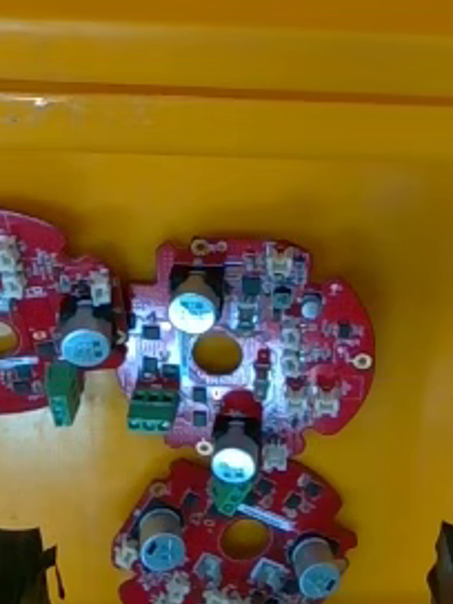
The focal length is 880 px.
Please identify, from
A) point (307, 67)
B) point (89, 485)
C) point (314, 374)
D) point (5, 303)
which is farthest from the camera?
point (89, 485)

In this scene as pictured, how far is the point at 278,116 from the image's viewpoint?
20.3 centimetres

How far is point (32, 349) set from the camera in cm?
30.6

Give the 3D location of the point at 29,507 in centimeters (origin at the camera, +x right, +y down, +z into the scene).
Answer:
(-7.5, 7.7, 35.3)

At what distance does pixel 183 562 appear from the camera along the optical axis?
0.336 metres

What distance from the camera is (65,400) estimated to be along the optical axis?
1.006ft

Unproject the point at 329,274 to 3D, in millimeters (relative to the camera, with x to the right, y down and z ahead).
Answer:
(35, -10, 301)

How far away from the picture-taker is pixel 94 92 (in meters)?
0.198

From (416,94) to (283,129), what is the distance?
33 millimetres

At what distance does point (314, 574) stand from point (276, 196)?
0.153m

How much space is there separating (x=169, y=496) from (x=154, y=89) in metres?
0.188

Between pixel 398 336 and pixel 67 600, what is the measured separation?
17.7cm

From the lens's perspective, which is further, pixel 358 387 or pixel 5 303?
pixel 358 387

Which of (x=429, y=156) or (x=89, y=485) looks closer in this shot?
(x=429, y=156)

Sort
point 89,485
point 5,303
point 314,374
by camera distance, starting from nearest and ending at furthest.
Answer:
point 5,303, point 314,374, point 89,485

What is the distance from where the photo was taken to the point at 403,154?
0.691 ft

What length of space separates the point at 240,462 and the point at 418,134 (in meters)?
0.148

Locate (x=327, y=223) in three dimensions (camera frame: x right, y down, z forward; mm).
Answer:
(34, -26, 290)

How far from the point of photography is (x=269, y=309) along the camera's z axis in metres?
0.296

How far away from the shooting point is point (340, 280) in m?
0.290

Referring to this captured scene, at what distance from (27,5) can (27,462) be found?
0.195 m

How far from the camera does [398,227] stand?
0.293m

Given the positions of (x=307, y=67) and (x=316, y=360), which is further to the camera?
(x=316, y=360)
